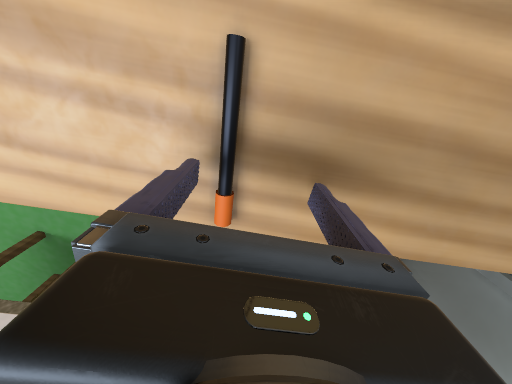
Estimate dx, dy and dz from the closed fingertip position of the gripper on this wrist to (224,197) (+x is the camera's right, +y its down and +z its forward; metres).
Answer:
(-0.034, 0.015, 0.020)

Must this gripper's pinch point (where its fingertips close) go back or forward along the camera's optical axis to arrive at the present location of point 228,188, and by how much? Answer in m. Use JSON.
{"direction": "forward", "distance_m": 0.020}

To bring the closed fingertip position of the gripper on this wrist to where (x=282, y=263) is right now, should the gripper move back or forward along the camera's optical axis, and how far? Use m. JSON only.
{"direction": "back", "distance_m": 0.121}

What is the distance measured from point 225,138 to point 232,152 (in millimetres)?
15

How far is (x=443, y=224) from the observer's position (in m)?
0.242

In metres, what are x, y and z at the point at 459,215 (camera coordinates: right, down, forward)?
(0.251, 0.029, 0.236)

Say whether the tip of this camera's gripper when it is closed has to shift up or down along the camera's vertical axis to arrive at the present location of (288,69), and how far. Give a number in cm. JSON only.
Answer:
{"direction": "up", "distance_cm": 10.0}

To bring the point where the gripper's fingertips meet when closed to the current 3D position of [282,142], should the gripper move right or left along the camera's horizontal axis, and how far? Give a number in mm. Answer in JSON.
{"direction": "right", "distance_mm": 27}

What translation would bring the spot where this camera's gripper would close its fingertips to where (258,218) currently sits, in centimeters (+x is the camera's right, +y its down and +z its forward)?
(0.3, 4.2, 5.3)

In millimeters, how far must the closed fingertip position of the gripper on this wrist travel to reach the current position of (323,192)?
62

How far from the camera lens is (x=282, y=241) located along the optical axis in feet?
0.247

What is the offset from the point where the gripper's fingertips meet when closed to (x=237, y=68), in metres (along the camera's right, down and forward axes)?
(-0.016, -0.093, -0.027)

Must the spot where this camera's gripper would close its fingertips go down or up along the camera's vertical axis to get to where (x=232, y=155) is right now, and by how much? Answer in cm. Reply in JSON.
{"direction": "up", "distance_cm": 2.7}

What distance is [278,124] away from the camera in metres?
0.191

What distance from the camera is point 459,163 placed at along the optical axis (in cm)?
20.8

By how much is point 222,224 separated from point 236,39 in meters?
0.173

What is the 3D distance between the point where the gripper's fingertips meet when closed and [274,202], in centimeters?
5.3

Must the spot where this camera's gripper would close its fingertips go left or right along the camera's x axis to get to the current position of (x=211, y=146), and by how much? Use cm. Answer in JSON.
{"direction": "left", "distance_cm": 4.7}

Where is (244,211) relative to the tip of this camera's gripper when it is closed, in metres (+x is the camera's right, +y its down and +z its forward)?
(-0.014, 0.033, 0.049)
